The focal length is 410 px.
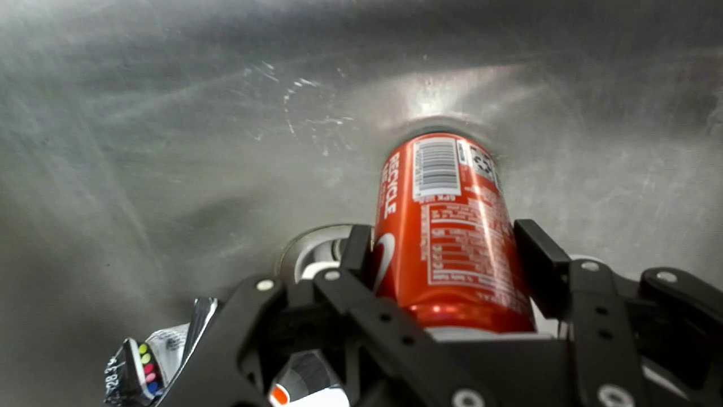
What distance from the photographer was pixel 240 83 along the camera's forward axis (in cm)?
18.8

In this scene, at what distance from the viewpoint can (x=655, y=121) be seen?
17.4cm

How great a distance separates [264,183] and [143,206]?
0.261 ft

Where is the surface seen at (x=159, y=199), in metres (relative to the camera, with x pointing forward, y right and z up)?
(0.240, -0.120, -0.001)

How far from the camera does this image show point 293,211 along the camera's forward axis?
238mm

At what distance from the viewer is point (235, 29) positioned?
0.173m

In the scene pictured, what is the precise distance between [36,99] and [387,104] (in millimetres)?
171

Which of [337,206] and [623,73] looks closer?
[623,73]

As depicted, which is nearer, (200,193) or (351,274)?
(351,274)

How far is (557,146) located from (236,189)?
16.6 cm

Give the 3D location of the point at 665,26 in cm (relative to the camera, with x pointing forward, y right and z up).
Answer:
(15.1, 11.0, 6.3)

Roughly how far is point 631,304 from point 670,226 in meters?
0.123

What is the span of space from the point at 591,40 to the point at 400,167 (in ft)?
0.287

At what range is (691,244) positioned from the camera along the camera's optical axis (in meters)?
0.206

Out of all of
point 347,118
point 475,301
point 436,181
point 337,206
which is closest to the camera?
point 475,301

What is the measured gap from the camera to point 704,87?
0.161m

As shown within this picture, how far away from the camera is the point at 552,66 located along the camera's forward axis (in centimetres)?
16.7

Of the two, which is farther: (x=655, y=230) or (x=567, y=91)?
(x=655, y=230)

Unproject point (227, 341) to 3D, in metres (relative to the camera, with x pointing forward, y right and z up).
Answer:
(0.093, -0.031, -0.032)

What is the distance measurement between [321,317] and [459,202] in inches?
2.52

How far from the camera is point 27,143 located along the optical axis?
21.2 cm

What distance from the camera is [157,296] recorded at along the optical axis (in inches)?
11.49

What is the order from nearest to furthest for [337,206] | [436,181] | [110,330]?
[436,181] → [337,206] → [110,330]
